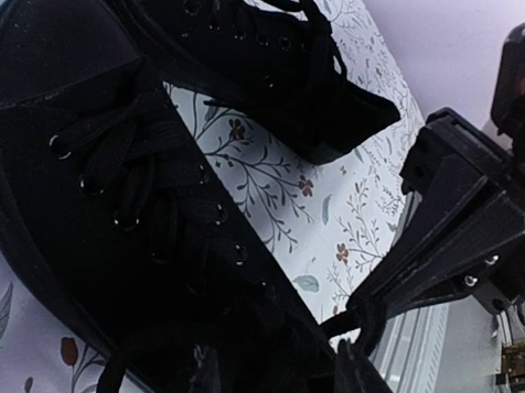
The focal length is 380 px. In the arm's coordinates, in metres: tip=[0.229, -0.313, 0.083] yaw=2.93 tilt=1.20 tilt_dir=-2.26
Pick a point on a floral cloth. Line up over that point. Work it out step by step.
Floral cloth: at (8, 372)
Spot straight below the gripper: (134, 353)
Offset right in the image ≈ -0.053 m
Offset up in the image ≈ -0.016 m
Image right, in the arm's axes = (cos(yaw), sin(yaw)) = (cos(2.93), sin(2.93)) = (-0.978, 0.210)
Image up, in the arm's axes = (-sin(yaw), cos(yaw)) = (-0.210, -0.978)
Move = offset right × image right + offset up × image up = -0.053 × (-0.978, 0.210) + (-0.016) × (-0.210, -0.978) = (0.055, 0.005) m
New position = tip + move = (0.229, -0.313) + (0.055, 0.005) = (0.284, -0.308) m
Length of the move = √(0.055² + 0.005²) = 0.055 m
Lined up to begin with (within 0.02 m)? 0.055 ≥ 0.02, so no
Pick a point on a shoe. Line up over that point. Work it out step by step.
Shoe: at (265, 64)
Spot straight below the gripper: (134, 353)
Offset right in the image ≈ 0.027 m
Offset up in the image ≈ 0.153 m
Image right, in the arm's axes = (cos(yaw), sin(yaw)) = (cos(2.93), sin(2.93)) = (-0.978, 0.210)
Image up, in the arm's axes = (-sin(yaw), cos(yaw)) = (-0.210, -0.978)
Move = offset right × image right + offset up × image up = 0.027 × (-0.978, 0.210) + 0.153 × (-0.210, -0.978) = (-0.059, -0.144) m
New position = tip + move = (0.229, -0.313) + (-0.059, -0.144) = (0.170, -0.457) m
Length of the move = √((-0.059)² + (-0.144)²) = 0.156 m
Lined up to begin with (within 0.02 m)? 0.156 ≥ 0.02, so no
